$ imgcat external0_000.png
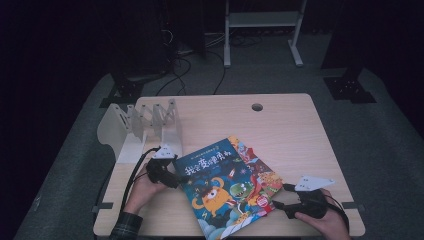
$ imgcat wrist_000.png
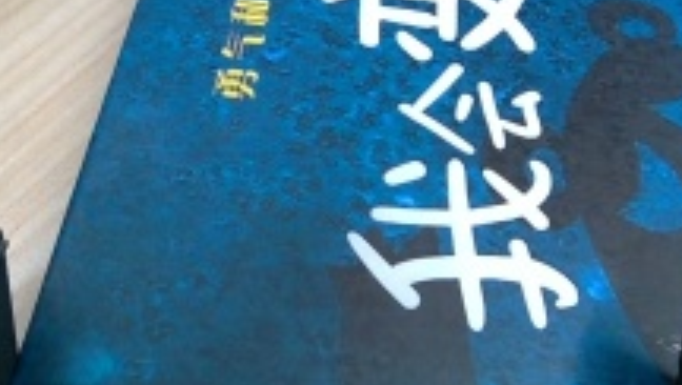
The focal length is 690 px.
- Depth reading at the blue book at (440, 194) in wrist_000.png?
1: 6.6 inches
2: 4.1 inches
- 2: 4.1 inches
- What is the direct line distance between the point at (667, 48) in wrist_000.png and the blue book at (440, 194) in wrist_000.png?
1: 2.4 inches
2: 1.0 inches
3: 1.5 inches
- 1: 2.4 inches
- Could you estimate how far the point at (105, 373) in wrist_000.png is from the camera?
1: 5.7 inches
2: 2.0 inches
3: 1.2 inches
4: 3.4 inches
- 4: 3.4 inches
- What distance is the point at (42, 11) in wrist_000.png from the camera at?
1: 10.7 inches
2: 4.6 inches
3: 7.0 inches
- 3: 7.0 inches
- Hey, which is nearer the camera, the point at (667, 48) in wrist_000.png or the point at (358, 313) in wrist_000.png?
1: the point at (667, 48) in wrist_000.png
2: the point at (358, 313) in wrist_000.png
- 2: the point at (358, 313) in wrist_000.png
